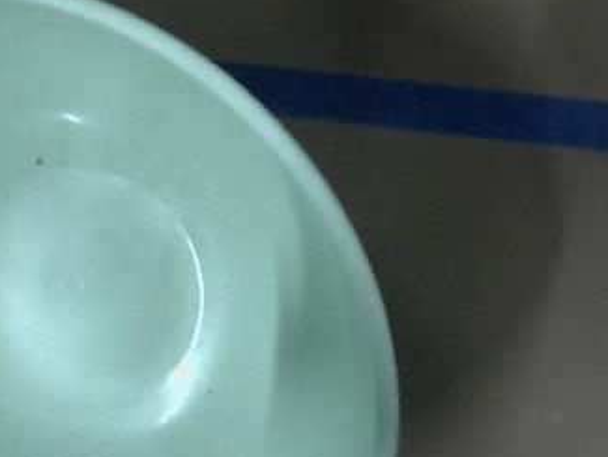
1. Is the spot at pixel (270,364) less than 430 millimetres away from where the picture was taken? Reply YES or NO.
YES.
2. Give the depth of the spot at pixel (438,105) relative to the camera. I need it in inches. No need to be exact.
The camera is separated from the spot at pixel (438,105) by 7 inches.
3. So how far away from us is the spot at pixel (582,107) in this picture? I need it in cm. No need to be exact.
The depth of the spot at pixel (582,107) is 17 centimetres.
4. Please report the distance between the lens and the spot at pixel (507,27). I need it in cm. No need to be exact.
The spot at pixel (507,27) is at a depth of 17 centimetres.
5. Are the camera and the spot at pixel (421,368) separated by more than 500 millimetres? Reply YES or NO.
NO.
